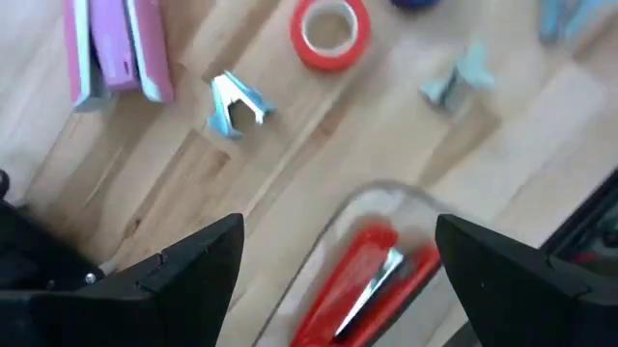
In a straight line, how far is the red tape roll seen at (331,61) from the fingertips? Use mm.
Approx. 179 mm
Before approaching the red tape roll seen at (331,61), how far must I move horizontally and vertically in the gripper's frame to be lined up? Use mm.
6 mm right, then 57 mm up
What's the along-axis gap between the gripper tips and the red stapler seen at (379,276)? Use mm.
Approx. 122 mm
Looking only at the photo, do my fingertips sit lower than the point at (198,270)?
No
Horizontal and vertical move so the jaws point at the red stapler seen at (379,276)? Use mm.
46 mm right, then 113 mm down
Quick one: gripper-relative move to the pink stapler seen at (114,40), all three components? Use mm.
171 mm left, then 74 mm up, then 177 mm forward
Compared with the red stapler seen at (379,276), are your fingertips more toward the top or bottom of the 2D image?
Top
